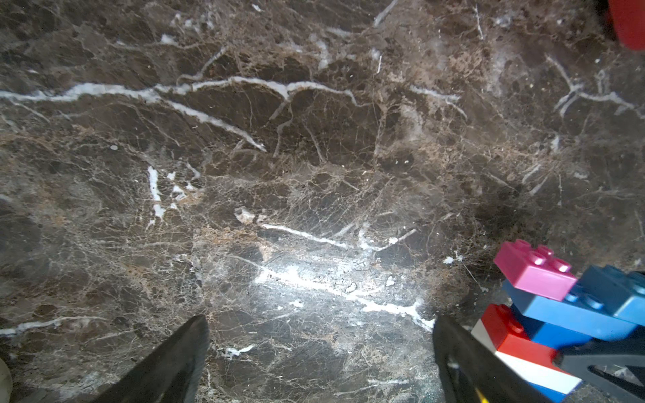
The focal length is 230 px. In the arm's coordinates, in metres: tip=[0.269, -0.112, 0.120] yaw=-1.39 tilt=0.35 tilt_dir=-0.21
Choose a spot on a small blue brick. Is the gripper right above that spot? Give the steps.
Small blue brick: pixel (549, 334)
Going straight down, the gripper lands at: (303, 243)
Gap right in the image: about 0.181 m
Gap up in the image: about -0.055 m
Image right, in the arm's axes = (cos(yaw), sin(yaw)) = (cos(-1.39), sin(-1.39)) = (0.180, -0.984)
Image up, in the arm's axes = (-sin(yaw), cos(yaw)) = (0.984, 0.180)
Move = gap right * image right + gap up * image up = 0.181 * (0.180, -0.984) + (-0.055) * (0.984, 0.180) = (-0.022, -0.188) m
Goal = tip + move = (0.269, -0.112) + (-0.022, -0.188) = (0.247, -0.300) m
Length of the move = sqrt((-0.022)^2 + (-0.188)^2) = 0.189 m
Lined up (within 0.02 m)? 0.189 >= 0.02, so no
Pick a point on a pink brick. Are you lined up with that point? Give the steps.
Pink brick: pixel (538, 273)
Going straight down, the gripper lands at: (303, 243)
Gap right in the image: about 0.154 m
Gap up in the image: about -0.004 m
Image right, in the arm's axes = (cos(yaw), sin(yaw)) = (cos(-1.39), sin(-1.39)) = (0.180, -0.984)
Image up, in the arm's axes = (-sin(yaw), cos(yaw)) = (0.984, 0.180)
Move = gap right * image right + gap up * image up = 0.154 * (0.180, -0.984) + (-0.004) * (0.984, 0.180) = (0.024, -0.152) m
Goal = tip + move = (0.269, -0.112) + (0.024, -0.152) = (0.293, -0.264) m
Length of the move = sqrt(0.024^2 + (-0.152)^2) = 0.154 m
Lined up (within 0.02 m)? 0.154 >= 0.02, so no
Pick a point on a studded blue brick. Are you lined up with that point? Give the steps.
Studded blue brick: pixel (578, 314)
Going straight down, the gripper lands at: (303, 243)
Gap right in the image: about 0.185 m
Gap up in the image: about -0.032 m
Image right, in the arm's axes = (cos(yaw), sin(yaw)) = (cos(-1.39), sin(-1.39)) = (0.180, -0.984)
Image up, in the arm's axes = (-sin(yaw), cos(yaw)) = (0.984, 0.180)
Move = gap right * image right + gap up * image up = 0.185 * (0.180, -0.984) + (-0.032) * (0.984, 0.180) = (0.002, -0.188) m
Goal = tip + move = (0.269, -0.112) + (0.002, -0.188) = (0.271, -0.300) m
Length of the move = sqrt(0.002^2 + (-0.188)^2) = 0.188 m
Lined up (within 0.02 m)? 0.188 >= 0.02, so no
